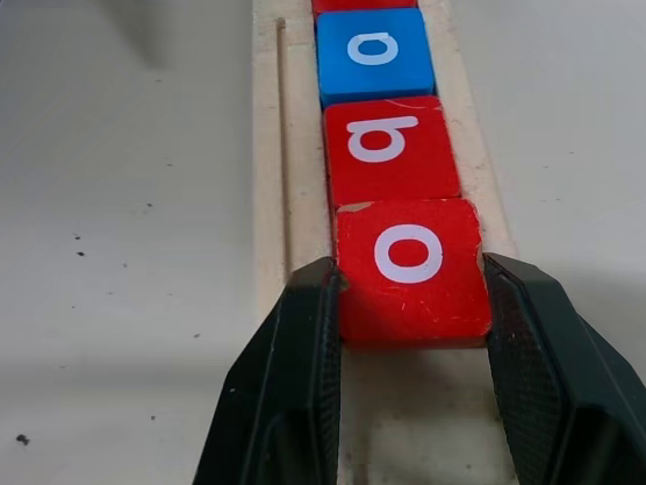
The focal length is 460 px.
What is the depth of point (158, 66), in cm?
13.9
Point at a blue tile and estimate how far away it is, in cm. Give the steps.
Location: (365, 64)
Edges: (318, 60), (428, 48)
Size in the image = √((428 − 318)² + (60 − 48)²) = 111 px
True size ≈ 3.1 cm
Distance = focal length × true size ÷ size in the image = 460 × 3.1 ÷ 111 = 12.8 cm
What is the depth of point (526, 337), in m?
0.070
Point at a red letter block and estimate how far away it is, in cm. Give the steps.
Location: (409, 254)
Edges: (410, 202), (416, 346)
Size in the image = √((416 − 410)² + (346 − 202)²) = 144 px
True size ≈ 3.0 cm
Distance = focal length × true size ÷ size in the image = 460 × 3.0 ÷ 144 = 9.6 cm
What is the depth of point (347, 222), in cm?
9.6
